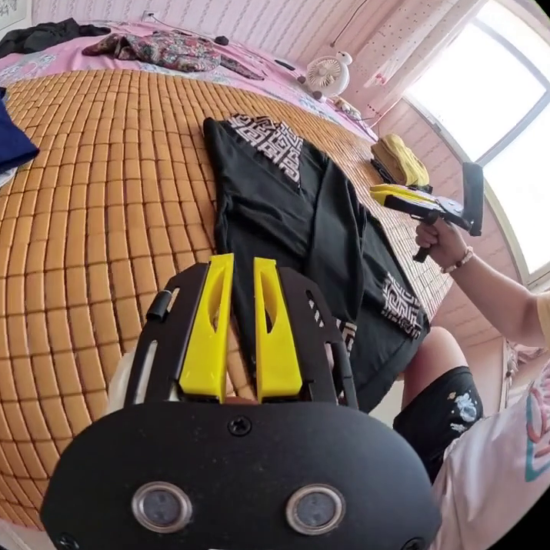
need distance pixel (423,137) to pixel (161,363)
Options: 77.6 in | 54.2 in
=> 77.6 in
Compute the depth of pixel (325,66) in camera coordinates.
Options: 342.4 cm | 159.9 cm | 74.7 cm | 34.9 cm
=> 74.7 cm
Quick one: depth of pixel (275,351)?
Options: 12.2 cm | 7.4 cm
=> 7.4 cm
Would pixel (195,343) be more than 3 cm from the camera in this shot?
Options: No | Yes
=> Yes
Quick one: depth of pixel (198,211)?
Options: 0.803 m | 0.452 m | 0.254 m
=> 0.254 m
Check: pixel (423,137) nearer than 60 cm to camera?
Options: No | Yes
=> No
